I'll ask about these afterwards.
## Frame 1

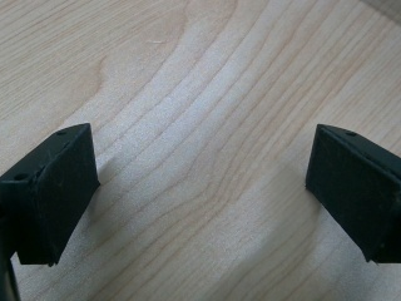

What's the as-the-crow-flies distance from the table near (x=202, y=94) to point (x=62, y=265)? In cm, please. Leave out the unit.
8.4
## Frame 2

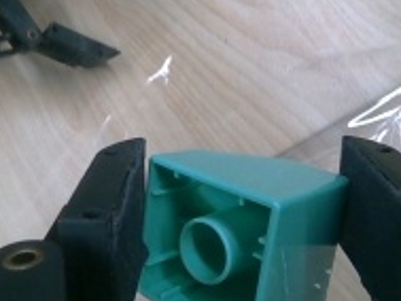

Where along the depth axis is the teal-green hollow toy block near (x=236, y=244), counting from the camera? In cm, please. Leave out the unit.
8.5
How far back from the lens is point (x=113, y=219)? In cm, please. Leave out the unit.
7.1
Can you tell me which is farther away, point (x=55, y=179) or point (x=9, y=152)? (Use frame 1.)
point (x=9, y=152)
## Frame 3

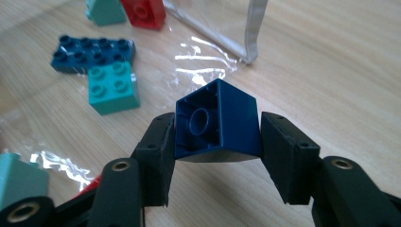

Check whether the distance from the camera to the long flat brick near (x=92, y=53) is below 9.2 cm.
No
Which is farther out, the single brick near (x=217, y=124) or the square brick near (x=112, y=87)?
square brick
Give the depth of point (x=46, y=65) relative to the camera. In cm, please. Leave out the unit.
18.4
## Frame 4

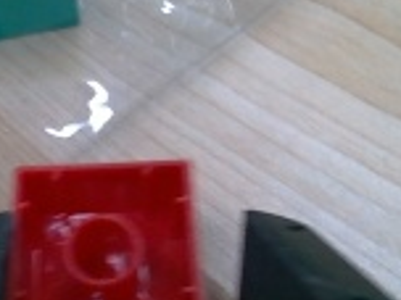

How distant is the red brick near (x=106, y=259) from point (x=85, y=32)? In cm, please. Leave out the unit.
7.5
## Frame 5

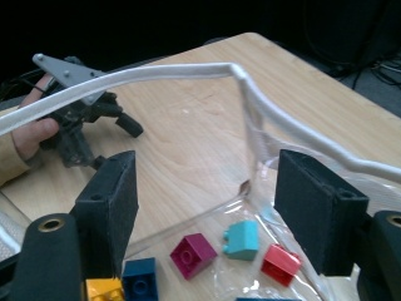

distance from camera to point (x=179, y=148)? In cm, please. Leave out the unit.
40.3
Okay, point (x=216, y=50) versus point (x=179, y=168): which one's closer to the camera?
point (x=179, y=168)
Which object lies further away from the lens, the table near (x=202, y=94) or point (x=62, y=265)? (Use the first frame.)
table near (x=202, y=94)
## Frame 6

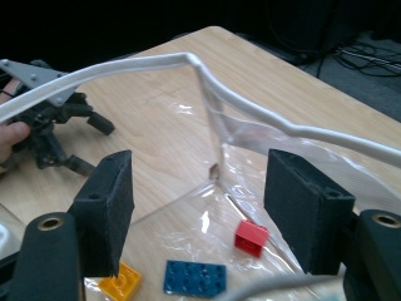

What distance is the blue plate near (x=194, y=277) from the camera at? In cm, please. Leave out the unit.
27.7
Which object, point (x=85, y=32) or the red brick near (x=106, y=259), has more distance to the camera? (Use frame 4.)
point (x=85, y=32)
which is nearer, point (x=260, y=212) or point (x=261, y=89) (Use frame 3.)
point (x=260, y=212)
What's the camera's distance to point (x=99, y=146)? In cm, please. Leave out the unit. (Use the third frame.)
14.8
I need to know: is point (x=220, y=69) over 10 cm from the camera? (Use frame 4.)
Yes
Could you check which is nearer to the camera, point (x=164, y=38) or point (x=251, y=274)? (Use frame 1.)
point (x=251, y=274)
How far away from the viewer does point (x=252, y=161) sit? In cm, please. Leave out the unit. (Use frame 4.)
13.1
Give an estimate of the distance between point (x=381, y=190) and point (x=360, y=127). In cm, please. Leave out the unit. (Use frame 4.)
1.6
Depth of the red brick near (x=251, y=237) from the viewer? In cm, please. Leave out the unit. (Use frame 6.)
28.5
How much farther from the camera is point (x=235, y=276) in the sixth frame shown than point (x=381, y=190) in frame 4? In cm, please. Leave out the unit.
16.1
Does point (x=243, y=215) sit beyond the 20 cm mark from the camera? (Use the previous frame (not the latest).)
Yes
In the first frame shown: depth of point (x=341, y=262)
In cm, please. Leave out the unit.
9.5
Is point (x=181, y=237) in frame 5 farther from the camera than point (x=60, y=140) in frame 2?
Yes
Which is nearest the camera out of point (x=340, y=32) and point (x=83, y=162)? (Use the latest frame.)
point (x=83, y=162)
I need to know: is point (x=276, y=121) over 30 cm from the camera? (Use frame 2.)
No
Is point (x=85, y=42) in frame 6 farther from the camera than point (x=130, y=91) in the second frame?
Yes
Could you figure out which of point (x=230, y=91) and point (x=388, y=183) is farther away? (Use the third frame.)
point (x=388, y=183)
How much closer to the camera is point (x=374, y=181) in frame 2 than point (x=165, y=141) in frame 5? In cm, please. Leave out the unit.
32.6
